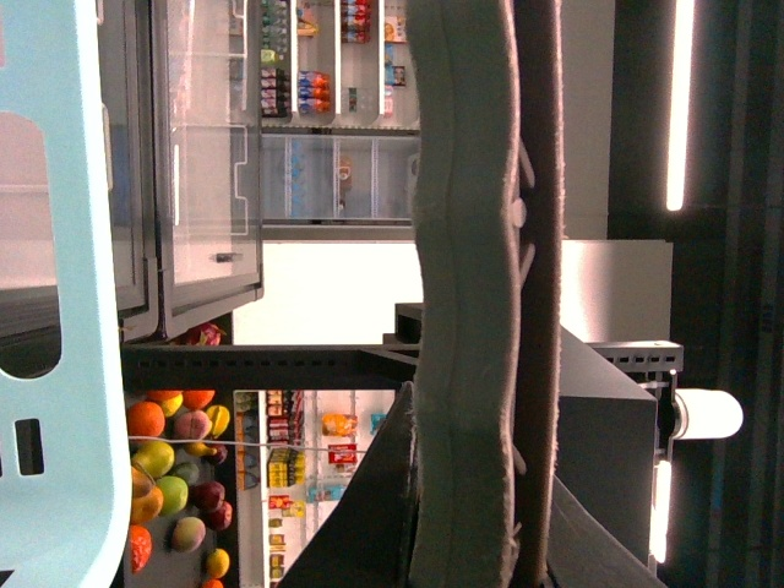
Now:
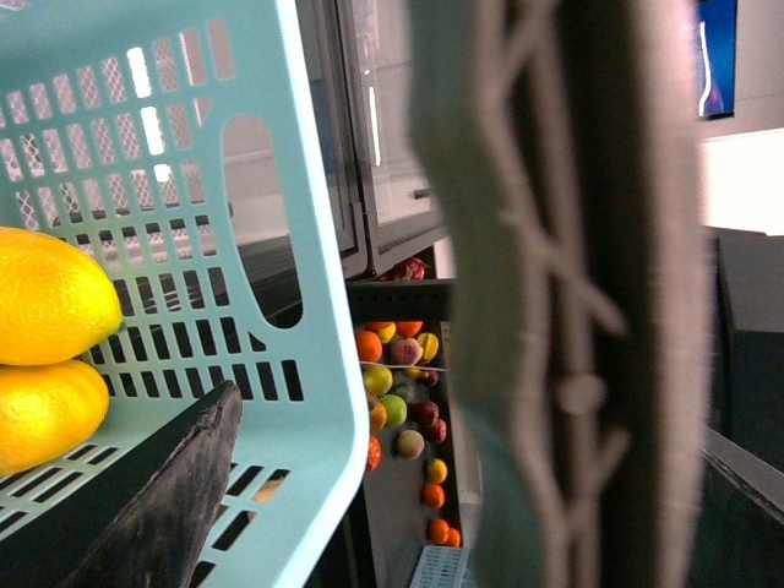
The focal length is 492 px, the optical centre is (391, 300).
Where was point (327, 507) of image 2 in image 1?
out of view
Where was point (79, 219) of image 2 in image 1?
out of view
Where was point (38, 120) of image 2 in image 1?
out of view
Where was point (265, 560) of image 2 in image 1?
out of view
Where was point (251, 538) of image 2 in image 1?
out of view
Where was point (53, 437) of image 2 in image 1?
out of view
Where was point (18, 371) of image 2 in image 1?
out of view
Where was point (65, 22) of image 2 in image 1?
out of view
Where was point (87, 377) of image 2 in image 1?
out of view
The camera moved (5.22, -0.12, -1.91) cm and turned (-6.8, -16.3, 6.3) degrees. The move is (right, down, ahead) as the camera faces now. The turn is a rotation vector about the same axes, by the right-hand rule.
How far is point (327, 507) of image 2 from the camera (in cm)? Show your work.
Same point in image 1: out of view, so can't triangulate
Depth ≈ 22.8 cm
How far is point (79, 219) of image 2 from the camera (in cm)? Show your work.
Same point in image 1: out of view, so can't triangulate
Depth ≈ 26.4 cm
